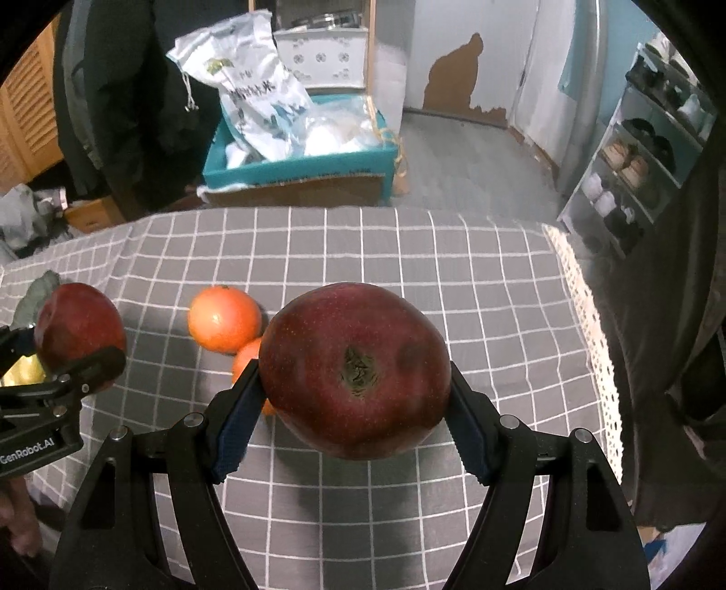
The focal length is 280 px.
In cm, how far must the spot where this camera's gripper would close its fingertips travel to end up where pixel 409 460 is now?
13.2

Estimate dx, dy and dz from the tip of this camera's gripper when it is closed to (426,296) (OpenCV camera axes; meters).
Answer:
(0.076, -0.034, 0.151)

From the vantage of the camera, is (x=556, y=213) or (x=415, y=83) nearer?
(x=556, y=213)

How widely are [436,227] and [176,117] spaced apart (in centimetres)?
59.9

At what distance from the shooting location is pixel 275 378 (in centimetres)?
8.7

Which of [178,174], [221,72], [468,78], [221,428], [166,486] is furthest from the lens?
[468,78]

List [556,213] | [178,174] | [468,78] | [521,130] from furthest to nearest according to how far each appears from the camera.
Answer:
[521,130] → [468,78] → [556,213] → [178,174]

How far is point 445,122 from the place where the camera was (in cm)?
129.7

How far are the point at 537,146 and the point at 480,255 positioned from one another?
5.027 ft

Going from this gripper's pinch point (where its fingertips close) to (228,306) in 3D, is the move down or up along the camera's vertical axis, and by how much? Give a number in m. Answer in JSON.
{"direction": "up", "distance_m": 0.026}

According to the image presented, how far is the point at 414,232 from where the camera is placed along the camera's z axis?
301 mm

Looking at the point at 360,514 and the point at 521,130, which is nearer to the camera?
the point at 360,514

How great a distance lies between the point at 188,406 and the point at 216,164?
44.0 centimetres

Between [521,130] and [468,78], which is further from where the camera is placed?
[521,130]

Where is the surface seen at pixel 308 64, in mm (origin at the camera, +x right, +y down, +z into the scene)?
(-103, -548, 498)

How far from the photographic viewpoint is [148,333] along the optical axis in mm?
238

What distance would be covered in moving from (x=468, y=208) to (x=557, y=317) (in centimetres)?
75.9

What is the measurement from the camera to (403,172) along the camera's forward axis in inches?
19.31

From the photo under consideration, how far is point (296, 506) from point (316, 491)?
0.84 inches

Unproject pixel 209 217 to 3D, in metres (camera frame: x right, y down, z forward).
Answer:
(-0.174, -0.094, 0.303)

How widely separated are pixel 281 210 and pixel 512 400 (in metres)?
0.314

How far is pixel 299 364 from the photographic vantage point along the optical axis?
0.268ft

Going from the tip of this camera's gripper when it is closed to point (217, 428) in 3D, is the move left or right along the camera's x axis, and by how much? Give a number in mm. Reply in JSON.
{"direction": "left", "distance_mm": 41}

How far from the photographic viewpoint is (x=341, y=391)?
0.252 feet

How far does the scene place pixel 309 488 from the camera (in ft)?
0.601

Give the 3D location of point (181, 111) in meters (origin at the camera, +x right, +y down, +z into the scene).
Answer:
(-0.366, -0.392, 0.425)

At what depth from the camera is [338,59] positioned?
0.493m
